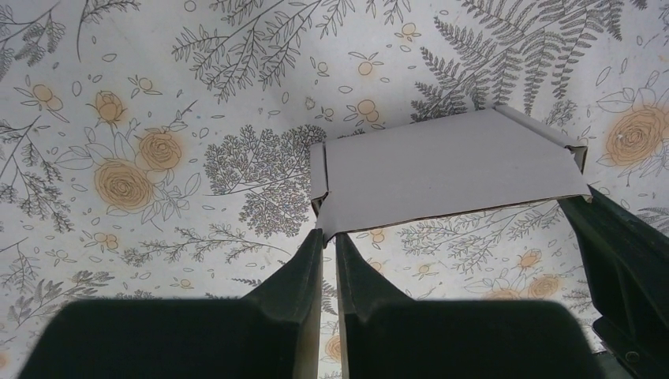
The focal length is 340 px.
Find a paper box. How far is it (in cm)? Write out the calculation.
Pixel: (483, 159)
Opposite edges: (311, 190), (583, 145)
Size in the image = √((583 − 311)² + (190 − 145)²) = 276 px
Physical size ≈ 12.9 cm
Depth = focal length × physical size ÷ size in the image = 340 × 12.9 ÷ 276 = 15.9 cm
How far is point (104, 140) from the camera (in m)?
0.224
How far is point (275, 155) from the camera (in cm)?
23.4
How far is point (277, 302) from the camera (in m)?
0.073
